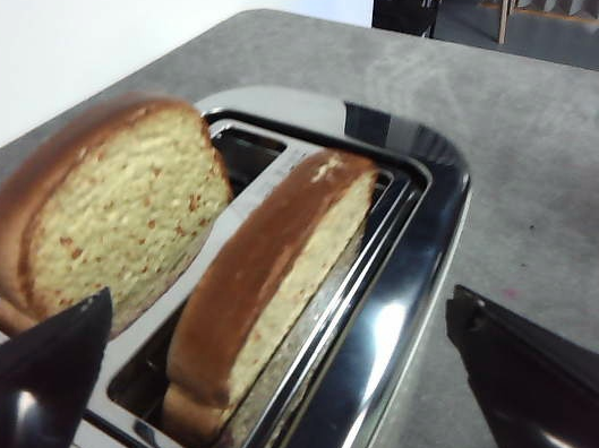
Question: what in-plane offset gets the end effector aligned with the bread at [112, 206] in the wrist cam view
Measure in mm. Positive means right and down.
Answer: (-61, -5)

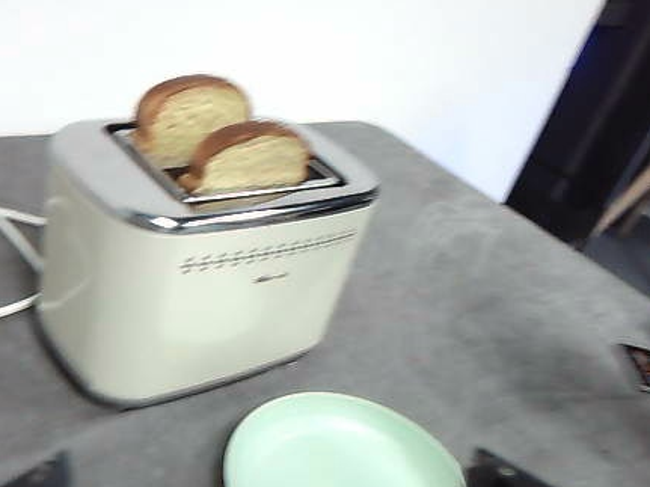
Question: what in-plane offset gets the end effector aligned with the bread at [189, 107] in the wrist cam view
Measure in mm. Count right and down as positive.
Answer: (-62, -52)

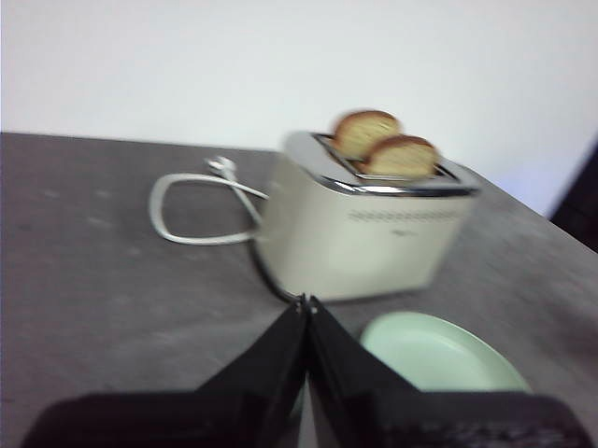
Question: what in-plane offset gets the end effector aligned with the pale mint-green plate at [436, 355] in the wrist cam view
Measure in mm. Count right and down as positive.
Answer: (157, 253)

